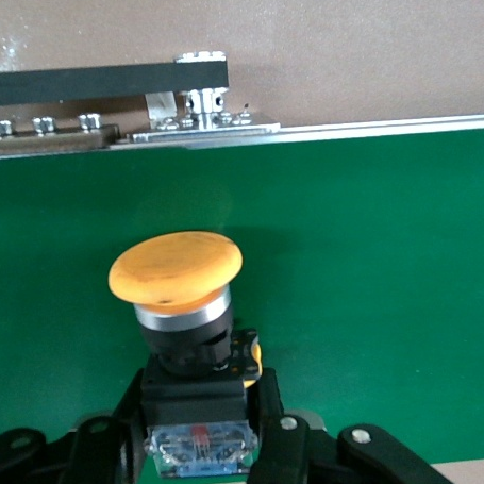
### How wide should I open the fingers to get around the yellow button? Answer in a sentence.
That'd be about 3.8 centimetres.

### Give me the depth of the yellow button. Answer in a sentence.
It's roughly 11.1 centimetres from the lens.

